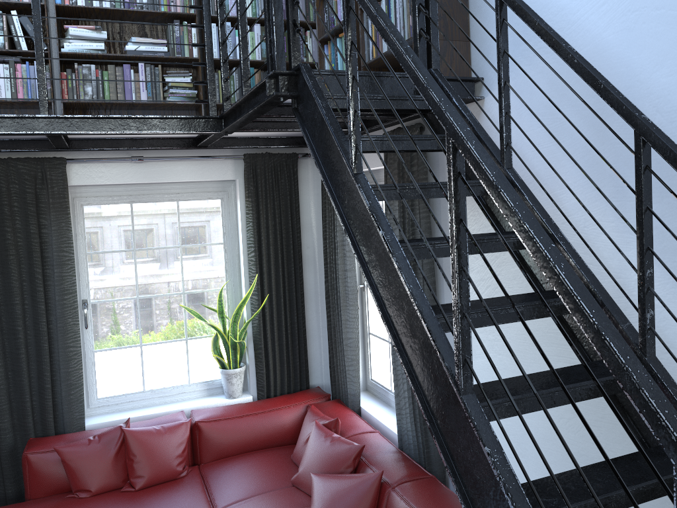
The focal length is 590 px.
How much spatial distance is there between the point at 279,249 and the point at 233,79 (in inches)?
48.5

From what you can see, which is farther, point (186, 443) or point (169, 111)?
point (169, 111)

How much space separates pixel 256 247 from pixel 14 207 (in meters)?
1.57

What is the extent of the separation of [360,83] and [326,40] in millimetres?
1397

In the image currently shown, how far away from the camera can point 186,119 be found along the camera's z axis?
3.23m

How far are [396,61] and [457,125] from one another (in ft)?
5.86

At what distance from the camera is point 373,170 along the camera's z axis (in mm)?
3962

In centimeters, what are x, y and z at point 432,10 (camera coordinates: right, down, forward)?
(40, -93, 249)

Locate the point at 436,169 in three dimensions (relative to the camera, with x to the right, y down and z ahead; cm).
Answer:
(50, -31, 297)

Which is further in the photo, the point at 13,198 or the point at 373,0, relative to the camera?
the point at 13,198

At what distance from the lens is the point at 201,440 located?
12.6ft

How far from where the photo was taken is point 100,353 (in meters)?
4.10

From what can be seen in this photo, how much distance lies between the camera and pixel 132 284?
4.17 metres

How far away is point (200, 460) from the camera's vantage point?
12.7 feet

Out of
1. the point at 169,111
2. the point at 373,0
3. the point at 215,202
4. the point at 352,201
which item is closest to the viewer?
the point at 373,0

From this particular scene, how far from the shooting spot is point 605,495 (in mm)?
1257

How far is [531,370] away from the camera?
2393 mm

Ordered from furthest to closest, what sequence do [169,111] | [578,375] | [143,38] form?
[169,111]
[143,38]
[578,375]

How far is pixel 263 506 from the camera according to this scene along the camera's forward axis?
3.16m

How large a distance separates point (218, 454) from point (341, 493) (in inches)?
48.2

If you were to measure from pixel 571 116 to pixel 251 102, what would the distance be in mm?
1370

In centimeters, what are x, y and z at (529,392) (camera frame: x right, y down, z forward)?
(46, 39, 141)

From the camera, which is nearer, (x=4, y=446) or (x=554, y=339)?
(x=554, y=339)
